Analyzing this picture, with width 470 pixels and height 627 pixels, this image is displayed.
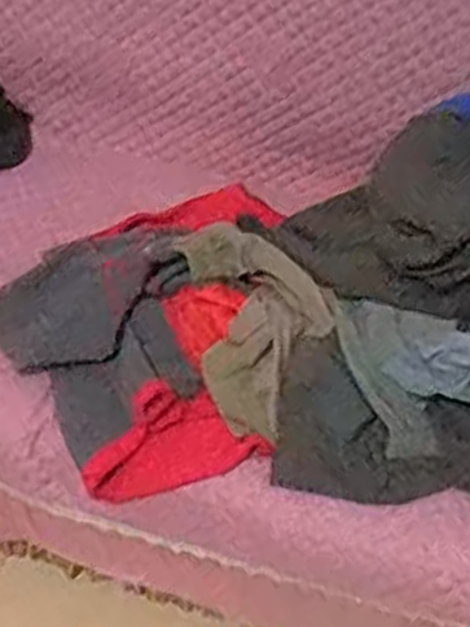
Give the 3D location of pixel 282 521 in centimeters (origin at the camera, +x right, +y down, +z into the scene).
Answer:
(5.6, 24.5, 116.2)

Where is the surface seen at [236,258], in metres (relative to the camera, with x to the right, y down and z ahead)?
(0.001, -0.072, 1.282)

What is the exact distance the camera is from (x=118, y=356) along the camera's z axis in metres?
1.27

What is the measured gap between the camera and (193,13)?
1434 millimetres

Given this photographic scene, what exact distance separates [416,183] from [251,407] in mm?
349

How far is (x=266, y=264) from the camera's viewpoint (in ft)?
4.18

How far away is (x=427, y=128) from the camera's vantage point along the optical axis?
3.949 ft

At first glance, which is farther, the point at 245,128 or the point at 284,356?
the point at 245,128

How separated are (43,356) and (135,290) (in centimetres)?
14.8

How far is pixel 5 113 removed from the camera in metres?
1.51

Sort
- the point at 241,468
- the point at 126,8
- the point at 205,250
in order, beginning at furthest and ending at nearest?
the point at 126,8 → the point at 205,250 → the point at 241,468

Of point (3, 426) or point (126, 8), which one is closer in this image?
point (3, 426)

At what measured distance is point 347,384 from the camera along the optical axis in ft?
3.90

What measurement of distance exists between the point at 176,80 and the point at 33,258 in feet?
1.15

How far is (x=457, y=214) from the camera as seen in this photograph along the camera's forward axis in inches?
47.79

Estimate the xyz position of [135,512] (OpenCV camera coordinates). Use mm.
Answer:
(-123, 245, 1204)

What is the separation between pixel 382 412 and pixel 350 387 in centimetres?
4.9

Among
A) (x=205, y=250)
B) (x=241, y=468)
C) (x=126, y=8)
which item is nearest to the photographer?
(x=241, y=468)

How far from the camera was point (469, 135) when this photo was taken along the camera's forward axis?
118.4 centimetres

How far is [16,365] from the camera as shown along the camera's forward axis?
1.28 m

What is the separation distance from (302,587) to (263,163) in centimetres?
65.2

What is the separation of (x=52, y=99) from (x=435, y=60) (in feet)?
1.96

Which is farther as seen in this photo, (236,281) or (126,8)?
(126,8)
